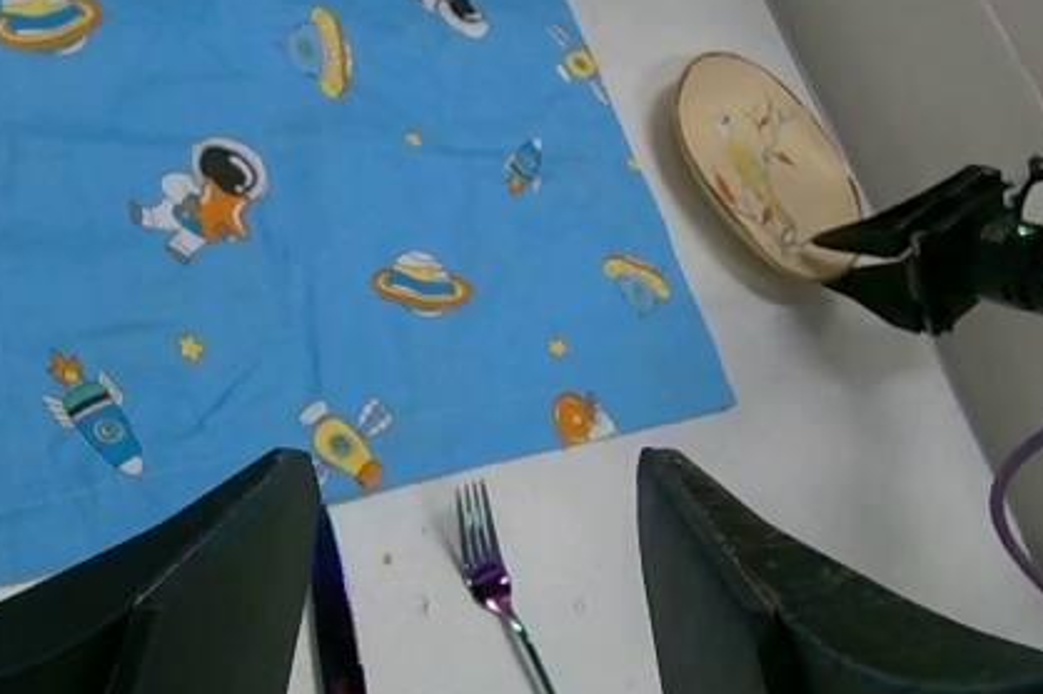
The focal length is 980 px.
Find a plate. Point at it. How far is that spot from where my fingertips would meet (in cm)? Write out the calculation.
Where the fingertips would meet: at (470, 465), depth ≈ 14.9 cm
Plate: at (759, 151), depth ≈ 76.2 cm
Ahead = object depth - fingertip depth = 76.2 - 14.9 = 61.3 cm
Right of the fingertips ≈ 20.2 cm
Down from the fingertips ≈ -17.8 cm
Straight-line distance = sqrt(ahead^2 + right^2 + down^2) = sqrt(61.3^2 + 20.2^2 + (-17.8)^2) = 67.0 cm
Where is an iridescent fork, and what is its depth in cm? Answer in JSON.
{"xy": [487, 580], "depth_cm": 45.3}
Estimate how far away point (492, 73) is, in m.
0.62
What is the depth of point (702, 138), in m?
0.72
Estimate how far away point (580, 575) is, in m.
0.49
